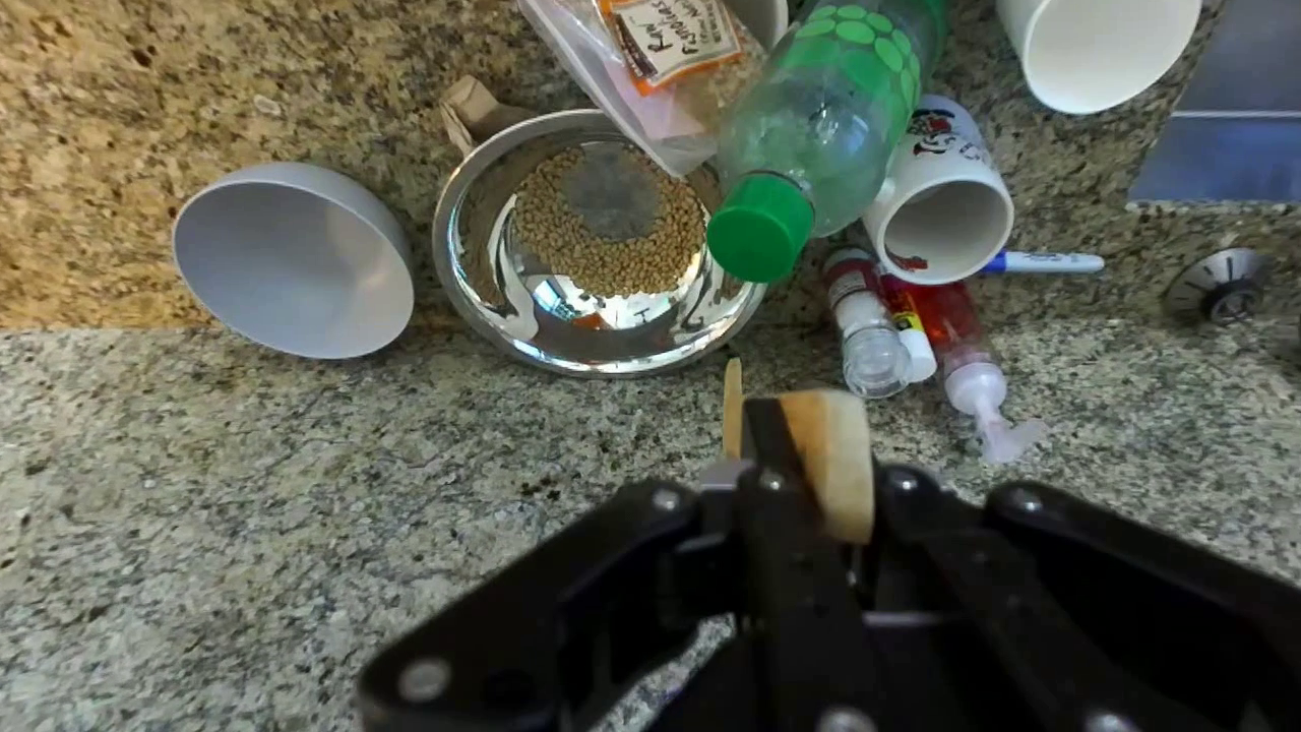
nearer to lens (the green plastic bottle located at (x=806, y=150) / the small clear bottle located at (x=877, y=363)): The green plastic bottle.
